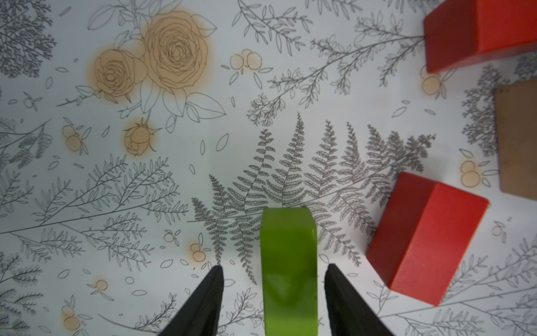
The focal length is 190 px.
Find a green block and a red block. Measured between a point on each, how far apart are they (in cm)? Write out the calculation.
Green block: at (288, 225), depth ≈ 9.6 cm
Red block: at (431, 217), depth ≈ 9.4 cm
Offset across the image ≈ 7.2 cm
Depth offset = 9.6 − 9.4 = 0.2 cm
Straight-line distance = √(offset across the image² + depth offset²) = √(7.2² + 0.2²) = 7.2 cm
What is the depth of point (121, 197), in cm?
13.0
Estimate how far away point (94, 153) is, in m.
0.127
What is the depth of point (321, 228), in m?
0.126
